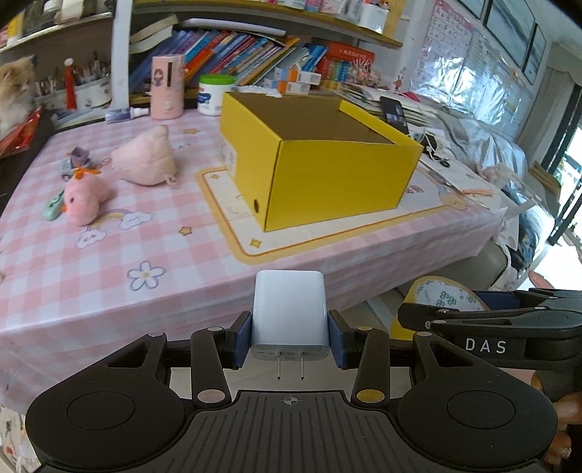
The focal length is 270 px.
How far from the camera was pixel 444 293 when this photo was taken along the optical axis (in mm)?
194

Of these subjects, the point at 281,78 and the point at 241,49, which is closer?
the point at 241,49

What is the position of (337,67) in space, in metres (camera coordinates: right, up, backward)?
(0.169, 0.690, -0.843)

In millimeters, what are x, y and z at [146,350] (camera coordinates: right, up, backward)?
(-53, -36, -83)

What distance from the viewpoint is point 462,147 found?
135.7 centimetres

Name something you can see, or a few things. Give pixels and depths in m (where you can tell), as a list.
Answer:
- desk (109, 232): 0.273 m
- windows (509, 22)
- yellow box (338, 181): 0.319 m

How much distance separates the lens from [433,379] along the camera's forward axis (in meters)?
0.06

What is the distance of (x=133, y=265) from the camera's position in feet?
0.82

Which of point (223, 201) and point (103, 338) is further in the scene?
point (223, 201)

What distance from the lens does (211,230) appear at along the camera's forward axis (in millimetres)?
309

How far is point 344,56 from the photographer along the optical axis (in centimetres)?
79.4

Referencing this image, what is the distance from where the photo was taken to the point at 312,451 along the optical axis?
43 mm

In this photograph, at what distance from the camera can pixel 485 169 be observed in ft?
4.90

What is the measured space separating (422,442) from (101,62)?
1.02 meters

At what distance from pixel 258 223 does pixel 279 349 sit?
0.22 meters

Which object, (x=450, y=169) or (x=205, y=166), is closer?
(x=205, y=166)

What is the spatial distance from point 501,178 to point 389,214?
133.5cm

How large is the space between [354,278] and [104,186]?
14.59 inches
